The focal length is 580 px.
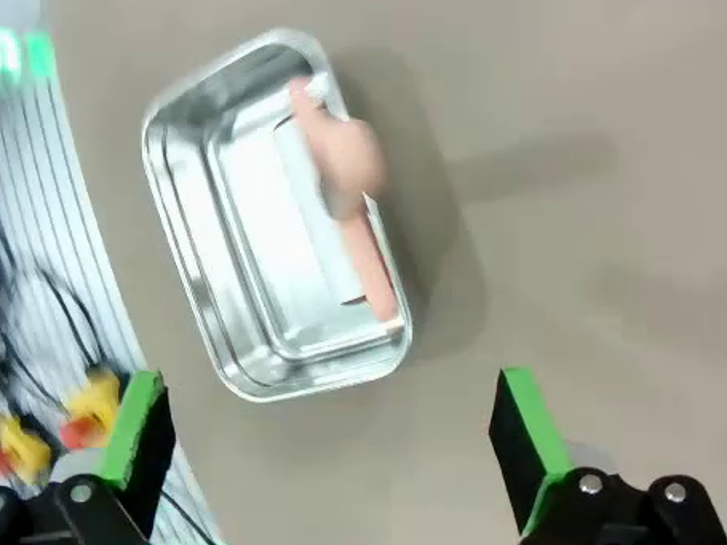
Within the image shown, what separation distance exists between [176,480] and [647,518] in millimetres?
660

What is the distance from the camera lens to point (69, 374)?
690mm

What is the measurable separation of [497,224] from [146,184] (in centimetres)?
25.2

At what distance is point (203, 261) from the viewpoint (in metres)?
0.351

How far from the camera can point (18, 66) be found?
60.4cm

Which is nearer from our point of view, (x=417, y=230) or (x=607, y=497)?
(x=607, y=497)

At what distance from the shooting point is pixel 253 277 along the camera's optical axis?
374 millimetres

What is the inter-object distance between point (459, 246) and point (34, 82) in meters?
0.601

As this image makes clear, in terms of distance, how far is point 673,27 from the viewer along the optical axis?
259 mm

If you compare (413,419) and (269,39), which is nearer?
(269,39)

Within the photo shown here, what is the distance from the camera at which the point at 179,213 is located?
0.337 m

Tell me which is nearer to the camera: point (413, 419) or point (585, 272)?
point (585, 272)

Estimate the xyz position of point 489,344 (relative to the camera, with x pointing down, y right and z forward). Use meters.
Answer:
(0.042, 0.073, 0.330)

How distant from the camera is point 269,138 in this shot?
0.358 m

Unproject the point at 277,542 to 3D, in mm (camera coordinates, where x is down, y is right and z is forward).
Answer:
(211, -65, 416)

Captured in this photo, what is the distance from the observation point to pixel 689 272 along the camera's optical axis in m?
0.281
